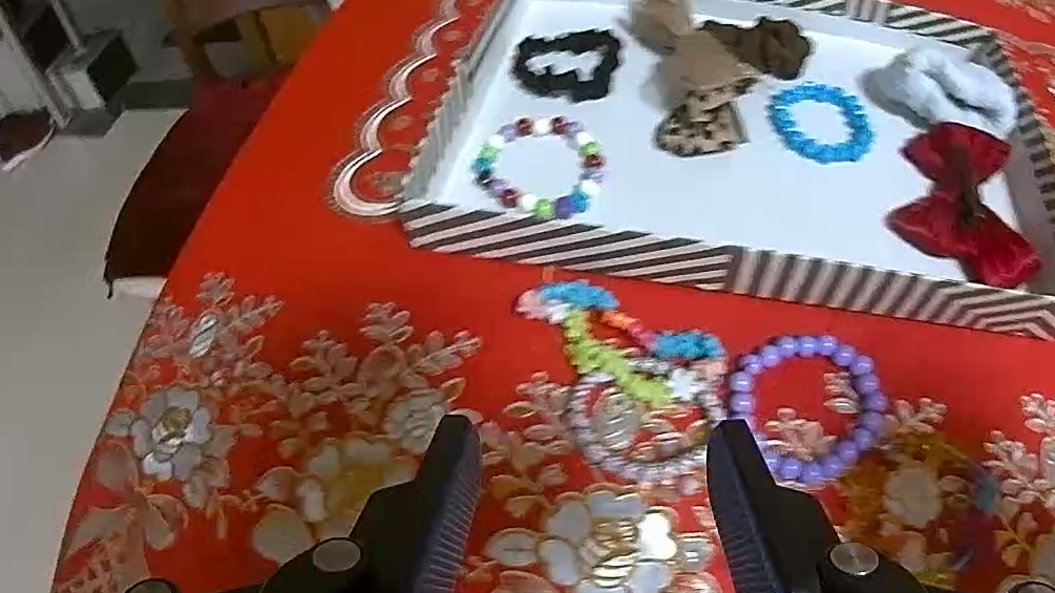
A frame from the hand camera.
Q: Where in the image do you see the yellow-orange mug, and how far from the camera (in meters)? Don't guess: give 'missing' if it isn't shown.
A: missing
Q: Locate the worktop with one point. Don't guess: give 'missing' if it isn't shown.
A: (262, 184)
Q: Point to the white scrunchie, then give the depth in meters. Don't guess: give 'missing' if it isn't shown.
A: (939, 81), 0.326 metres
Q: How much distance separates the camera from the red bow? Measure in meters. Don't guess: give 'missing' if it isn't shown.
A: About 0.296 metres.
